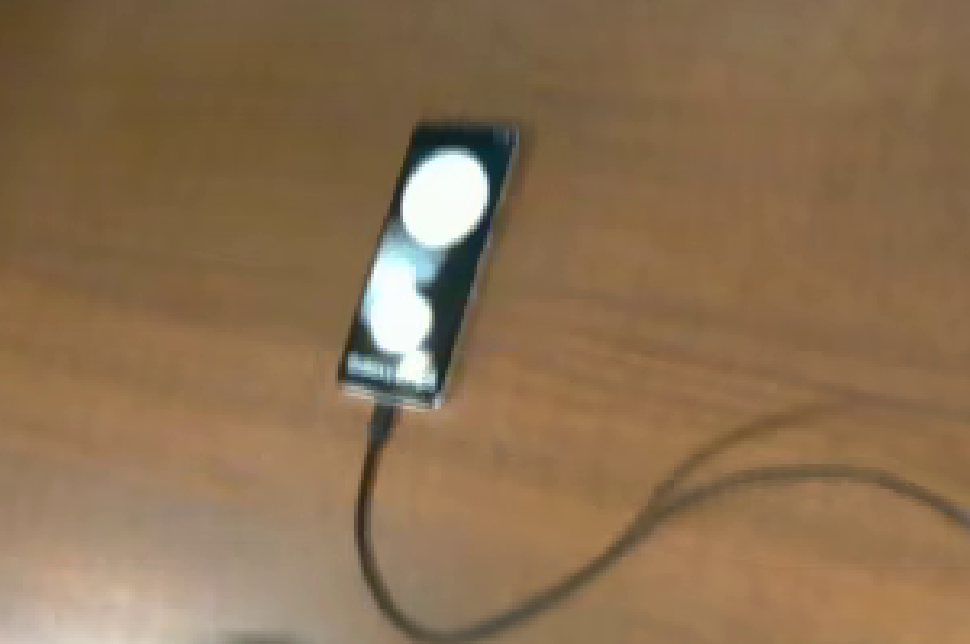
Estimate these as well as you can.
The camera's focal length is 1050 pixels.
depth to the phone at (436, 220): 60.0 cm.
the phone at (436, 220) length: 16.9 cm.
